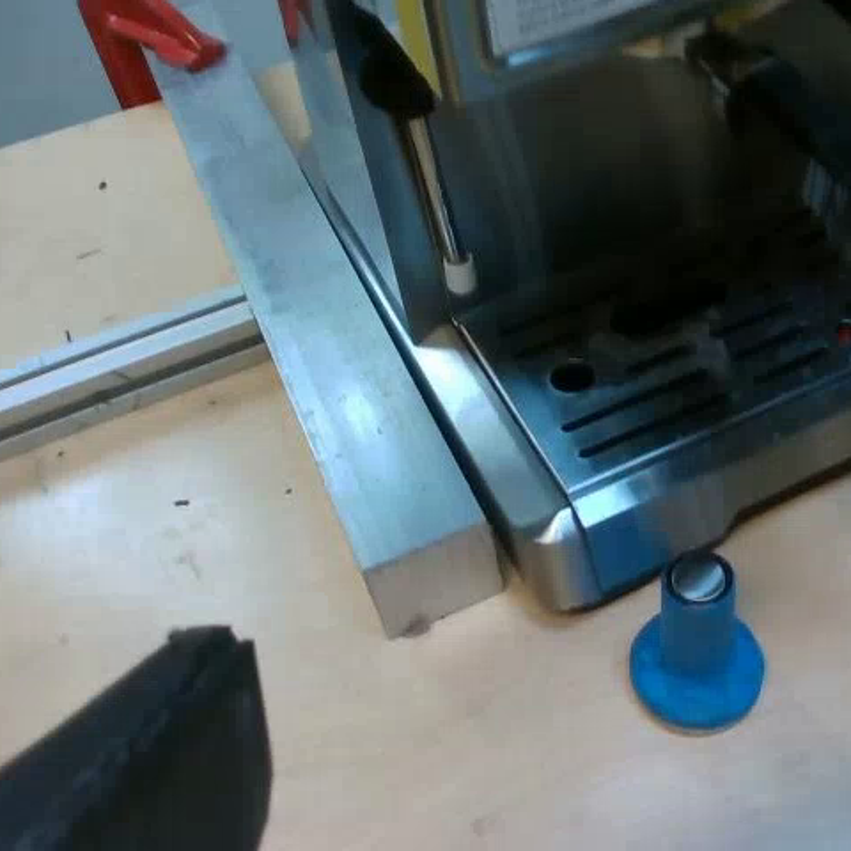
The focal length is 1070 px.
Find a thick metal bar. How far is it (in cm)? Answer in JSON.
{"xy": [325, 355], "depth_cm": 47.5}
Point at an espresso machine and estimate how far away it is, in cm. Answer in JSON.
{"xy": [697, 231], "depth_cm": 49.6}
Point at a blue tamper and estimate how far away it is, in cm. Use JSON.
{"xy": [697, 648], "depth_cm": 37.4}
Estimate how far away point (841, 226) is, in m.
0.295
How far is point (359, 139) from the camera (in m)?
0.404
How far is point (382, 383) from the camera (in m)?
0.460
